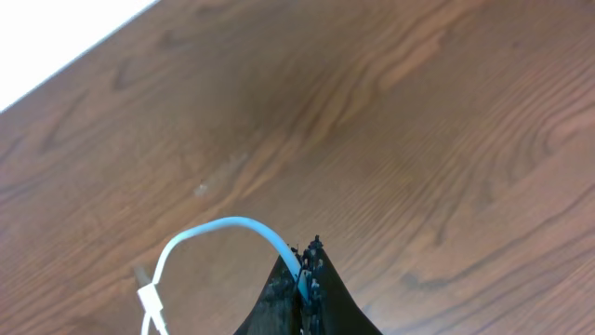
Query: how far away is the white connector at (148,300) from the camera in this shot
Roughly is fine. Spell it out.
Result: thirty-six centimetres
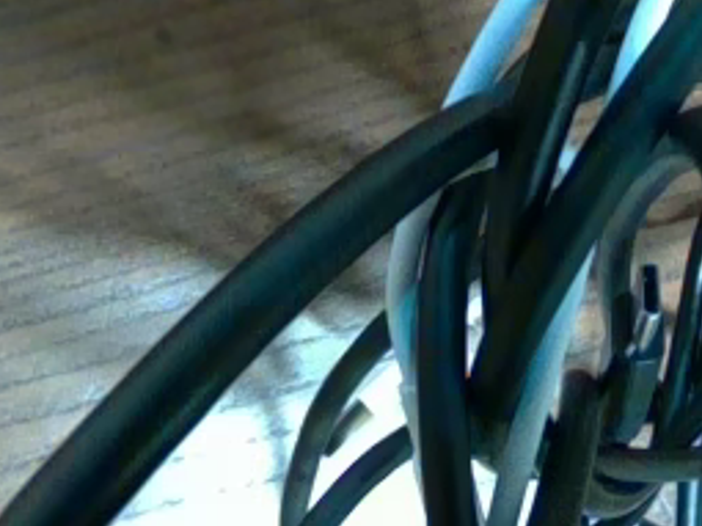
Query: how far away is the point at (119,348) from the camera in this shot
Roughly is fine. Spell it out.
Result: eighteen centimetres
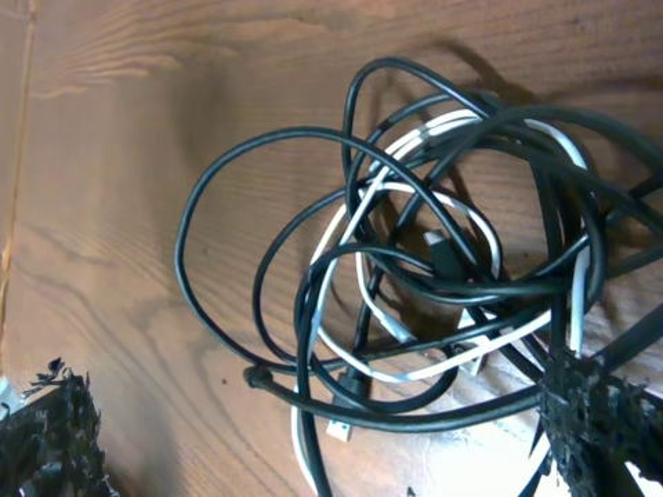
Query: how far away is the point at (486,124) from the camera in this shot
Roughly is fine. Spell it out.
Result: seventeen centimetres
